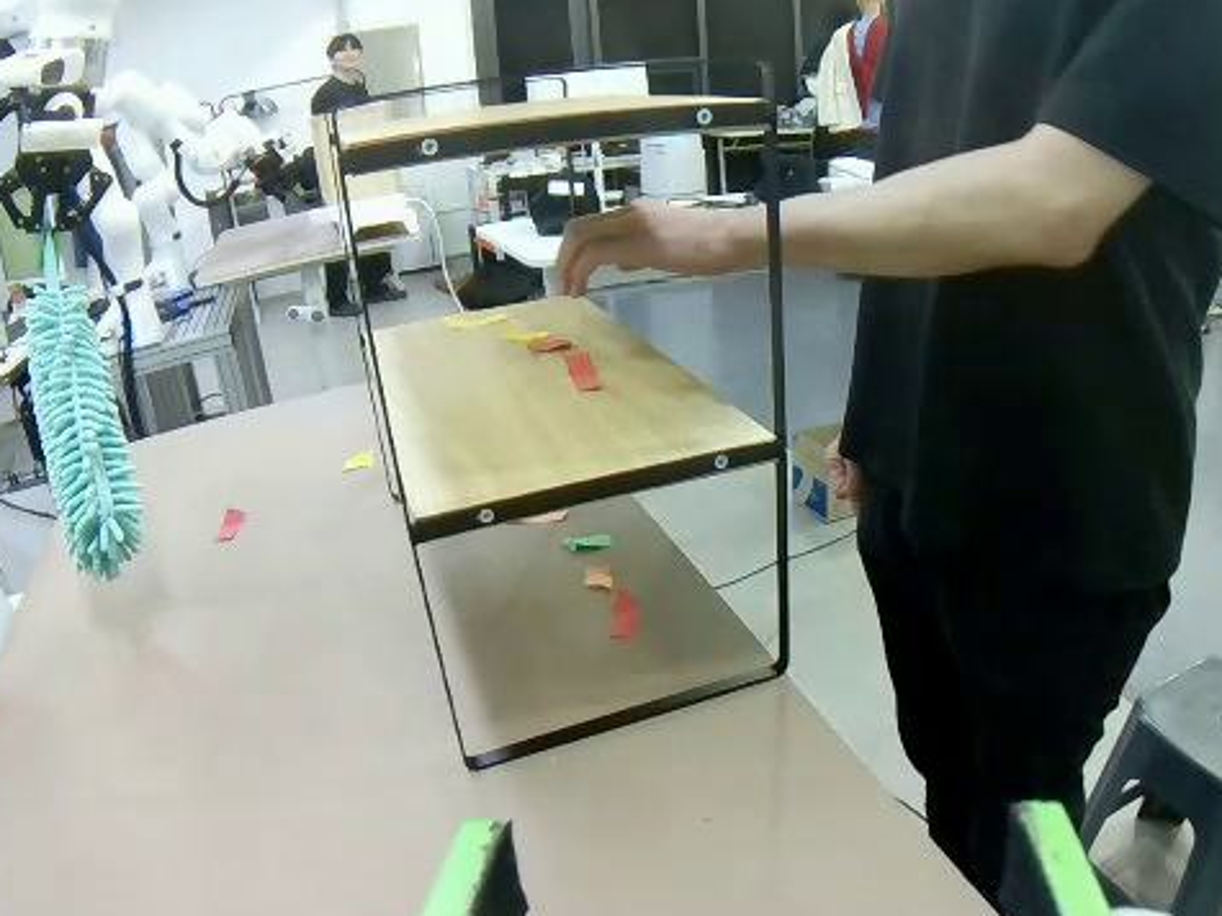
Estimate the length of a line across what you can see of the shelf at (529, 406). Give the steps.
True size ~ 20.0 cm
Opposite edges: (392, 438), (688, 370)
Apparent size = sqrt((688 - 392)**2 + (438 - 370)**2) = 304 px
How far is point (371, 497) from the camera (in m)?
0.845
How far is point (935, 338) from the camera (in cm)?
62.2
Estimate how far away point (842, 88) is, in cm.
517.6
